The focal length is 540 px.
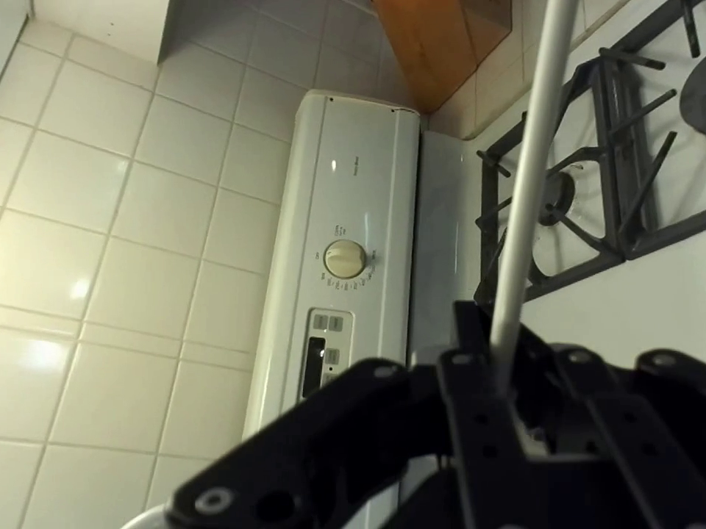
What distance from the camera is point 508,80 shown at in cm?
75.9

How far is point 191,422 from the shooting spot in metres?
0.65

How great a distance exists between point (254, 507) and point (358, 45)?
902mm

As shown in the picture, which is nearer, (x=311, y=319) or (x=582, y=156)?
(x=582, y=156)

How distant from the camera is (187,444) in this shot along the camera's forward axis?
0.64 meters

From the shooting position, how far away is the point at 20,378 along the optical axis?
23.34 inches

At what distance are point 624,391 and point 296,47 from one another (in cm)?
83.1

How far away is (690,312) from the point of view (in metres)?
0.43

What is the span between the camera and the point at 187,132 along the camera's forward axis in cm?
73.0

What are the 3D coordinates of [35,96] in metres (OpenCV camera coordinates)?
(-0.370, -0.197, 0.660)

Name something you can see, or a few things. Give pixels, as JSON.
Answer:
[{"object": "rod", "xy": [529, 176]}]

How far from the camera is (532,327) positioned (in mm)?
612

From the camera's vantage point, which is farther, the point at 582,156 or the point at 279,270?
the point at 279,270

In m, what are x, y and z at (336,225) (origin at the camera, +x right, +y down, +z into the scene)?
(-0.020, -0.050, 0.683)

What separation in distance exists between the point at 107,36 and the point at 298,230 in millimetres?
342

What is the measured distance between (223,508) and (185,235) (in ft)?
2.12

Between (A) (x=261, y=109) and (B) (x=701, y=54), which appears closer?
(B) (x=701, y=54)

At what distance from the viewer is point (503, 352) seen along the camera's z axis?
135 millimetres
